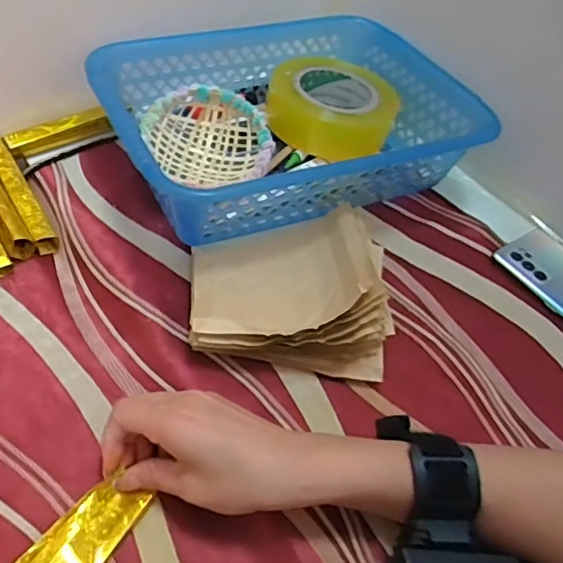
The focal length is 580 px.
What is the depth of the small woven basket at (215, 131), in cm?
54.8
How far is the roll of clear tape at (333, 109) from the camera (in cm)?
60.5
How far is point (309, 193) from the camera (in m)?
0.506
